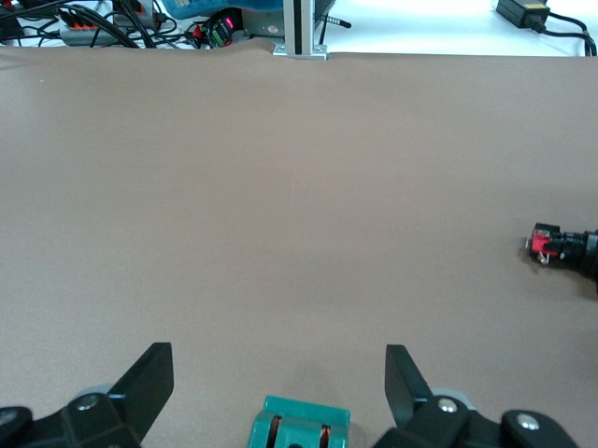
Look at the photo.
<question>What's the camera depth reading for pixel (460, 309)?
Options: 51.4 cm | 24.2 cm</question>
<answer>24.2 cm</answer>
<question>Looking at this photo, what's the depth of pixel (548, 232)?
Options: 52.0 cm | 26.2 cm</question>
<answer>26.2 cm</answer>
<question>Pixel (458, 90) is how far from the camera?
Options: 46.0 cm | 30.8 cm | 68.7 cm | 20.7 cm</question>
<answer>46.0 cm</answer>
<question>Which one's further back, pixel (391, 303) or pixel (426, 387)?
Options: pixel (391, 303) | pixel (426, 387)</question>
<answer>pixel (391, 303)</answer>
